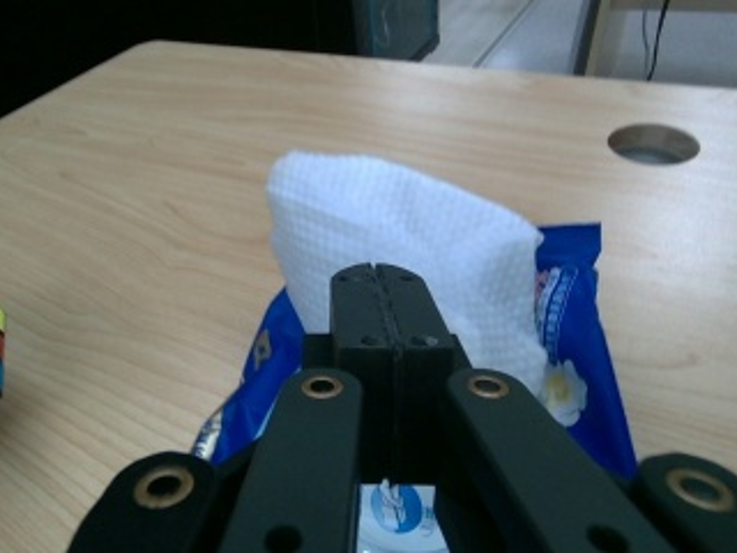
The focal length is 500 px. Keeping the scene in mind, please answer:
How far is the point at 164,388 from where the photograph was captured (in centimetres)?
22.4

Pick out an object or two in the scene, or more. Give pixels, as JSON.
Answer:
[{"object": "white wet wipe", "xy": [399, 236]}]

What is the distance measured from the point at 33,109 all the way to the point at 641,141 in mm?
532

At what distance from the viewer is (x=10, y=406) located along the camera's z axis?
224 millimetres

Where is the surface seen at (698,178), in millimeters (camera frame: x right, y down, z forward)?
(186, -55, 295)

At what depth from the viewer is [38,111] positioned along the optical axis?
46.8 centimetres

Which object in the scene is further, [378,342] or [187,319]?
[187,319]

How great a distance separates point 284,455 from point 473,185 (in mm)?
274

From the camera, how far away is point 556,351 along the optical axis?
6.72 inches

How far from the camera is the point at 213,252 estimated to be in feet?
0.949

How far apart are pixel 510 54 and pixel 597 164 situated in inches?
72.88

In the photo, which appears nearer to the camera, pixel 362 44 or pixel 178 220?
pixel 178 220

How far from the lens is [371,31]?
58.74 inches

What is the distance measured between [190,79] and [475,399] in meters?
0.499

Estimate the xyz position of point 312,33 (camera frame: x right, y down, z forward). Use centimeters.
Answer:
(-15.1, -64.3, 131.3)

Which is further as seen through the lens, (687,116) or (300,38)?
(300,38)

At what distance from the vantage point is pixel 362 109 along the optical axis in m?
0.396

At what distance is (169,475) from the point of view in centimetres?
5.5
